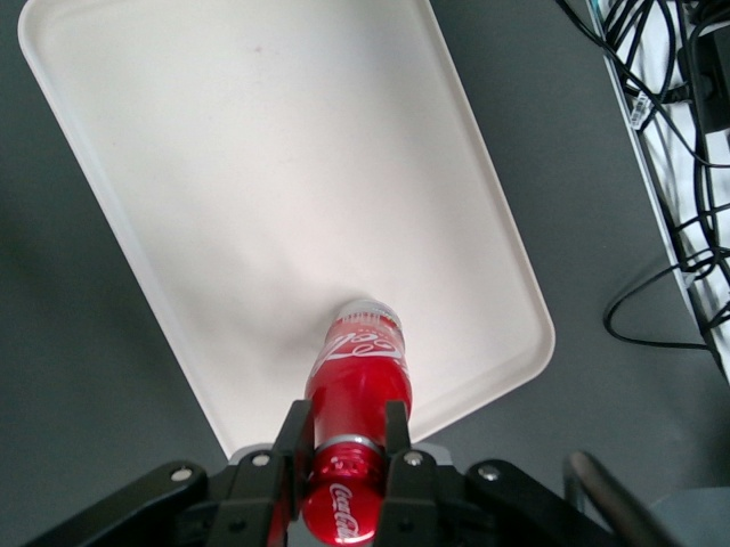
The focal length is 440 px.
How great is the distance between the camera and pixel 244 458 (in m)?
0.11

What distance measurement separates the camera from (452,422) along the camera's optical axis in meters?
0.33

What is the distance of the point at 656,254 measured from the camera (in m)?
0.37

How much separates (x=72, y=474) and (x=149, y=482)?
0.24 metres

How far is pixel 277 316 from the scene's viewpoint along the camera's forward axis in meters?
0.30

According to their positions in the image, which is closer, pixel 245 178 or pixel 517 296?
pixel 245 178

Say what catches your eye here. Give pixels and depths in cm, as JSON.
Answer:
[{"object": "small slim red coke bottle", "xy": [354, 445], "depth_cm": 13.2}, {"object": "flat cream rectangular plastic tray", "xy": [228, 171], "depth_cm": 29.0}]

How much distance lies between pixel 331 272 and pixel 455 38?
196mm

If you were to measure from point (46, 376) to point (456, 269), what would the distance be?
0.28m

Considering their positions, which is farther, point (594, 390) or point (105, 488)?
point (594, 390)

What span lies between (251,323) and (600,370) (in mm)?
281

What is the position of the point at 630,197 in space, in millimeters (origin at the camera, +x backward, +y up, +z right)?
(-359, 63, 214)

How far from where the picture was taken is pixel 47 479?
0.28 meters

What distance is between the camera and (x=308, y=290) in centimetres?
30.5

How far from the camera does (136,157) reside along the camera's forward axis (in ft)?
0.91

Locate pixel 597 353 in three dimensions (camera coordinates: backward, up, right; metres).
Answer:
(-0.358, -0.065, 0.186)

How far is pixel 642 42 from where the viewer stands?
354mm

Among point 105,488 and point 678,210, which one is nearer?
point 105,488
